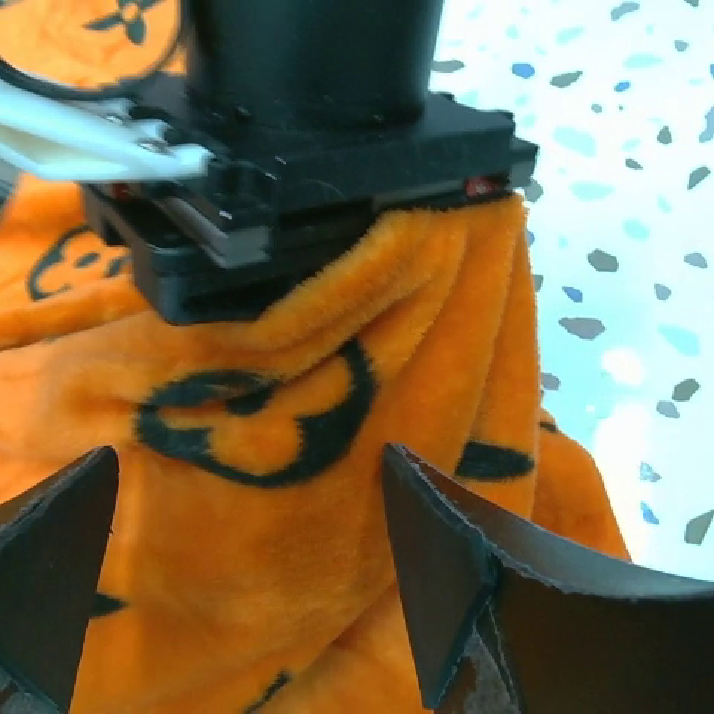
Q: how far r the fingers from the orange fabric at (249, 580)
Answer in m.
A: 0.034 metres
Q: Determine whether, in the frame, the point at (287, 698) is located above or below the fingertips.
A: below
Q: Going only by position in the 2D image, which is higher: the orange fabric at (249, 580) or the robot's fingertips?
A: the robot's fingertips
